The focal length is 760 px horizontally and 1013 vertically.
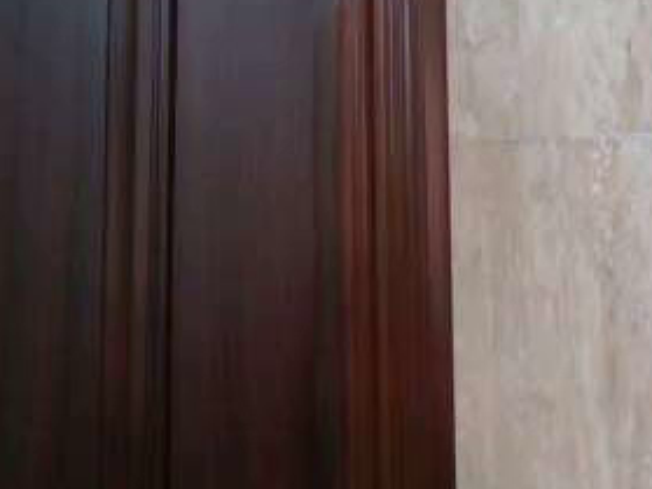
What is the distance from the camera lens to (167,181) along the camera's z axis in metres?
0.463

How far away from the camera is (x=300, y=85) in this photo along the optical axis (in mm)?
457

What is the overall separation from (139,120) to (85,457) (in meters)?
0.147

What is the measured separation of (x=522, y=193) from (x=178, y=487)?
0.743 ft

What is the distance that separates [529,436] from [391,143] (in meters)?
0.119

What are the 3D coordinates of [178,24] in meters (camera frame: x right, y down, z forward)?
(-0.083, -0.095, 0.481)

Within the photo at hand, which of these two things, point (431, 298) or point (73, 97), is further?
point (73, 97)

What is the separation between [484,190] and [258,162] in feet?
0.493

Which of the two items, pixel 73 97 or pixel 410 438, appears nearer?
pixel 410 438

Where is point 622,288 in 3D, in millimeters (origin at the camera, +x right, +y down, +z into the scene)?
(138, 15, 335)

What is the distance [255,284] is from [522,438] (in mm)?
174

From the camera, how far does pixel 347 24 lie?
1.215 feet

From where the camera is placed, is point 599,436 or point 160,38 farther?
point 160,38

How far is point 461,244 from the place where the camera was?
35.2 centimetres

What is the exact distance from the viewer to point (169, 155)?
18.42 inches

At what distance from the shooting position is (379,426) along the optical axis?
0.335 meters

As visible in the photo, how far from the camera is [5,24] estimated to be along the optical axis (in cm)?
49.7

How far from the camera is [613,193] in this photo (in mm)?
343

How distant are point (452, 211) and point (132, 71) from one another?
21.9 cm

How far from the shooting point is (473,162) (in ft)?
1.173

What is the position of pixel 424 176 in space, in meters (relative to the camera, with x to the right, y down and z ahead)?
(0.046, -0.023, 0.351)
